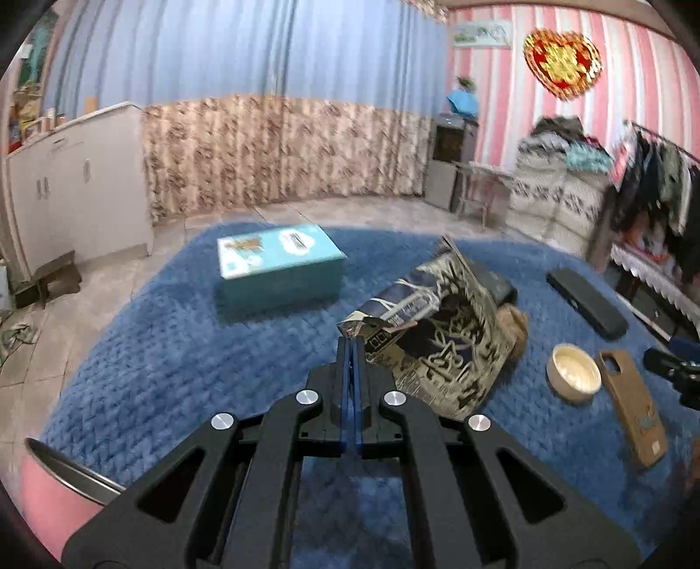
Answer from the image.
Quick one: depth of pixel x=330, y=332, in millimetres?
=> Depth: 221 millimetres.
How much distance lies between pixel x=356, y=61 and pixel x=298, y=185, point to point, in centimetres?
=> I'd say 134.1 centimetres.
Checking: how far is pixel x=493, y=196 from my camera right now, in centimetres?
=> Its depth is about 229.3 centimetres.
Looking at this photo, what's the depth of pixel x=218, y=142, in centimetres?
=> The depth is 173.8 centimetres.
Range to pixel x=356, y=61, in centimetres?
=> Estimated at 189.6 centimetres.
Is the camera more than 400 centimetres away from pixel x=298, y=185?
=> nope
